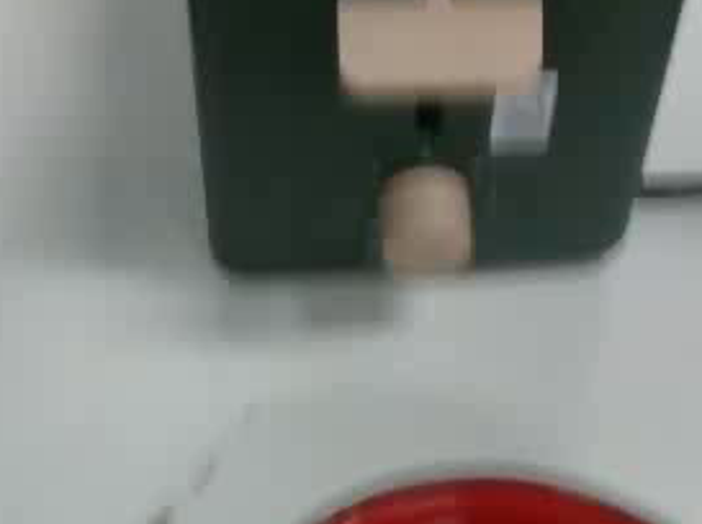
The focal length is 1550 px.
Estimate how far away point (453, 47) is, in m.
0.37
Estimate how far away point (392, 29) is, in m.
0.37
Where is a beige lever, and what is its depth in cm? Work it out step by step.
Pixel: (407, 47)
Edge pixels: (337, 33), (540, 26)
Span in pixels = √((540 - 337)² + (33 - 26)²) = 203 px
Physical span ≈ 4.7 cm
Depth = focal length · physical span / span in pixels = 1550 · 4.7 / 203 = 35.9 cm
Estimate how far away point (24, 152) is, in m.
0.55
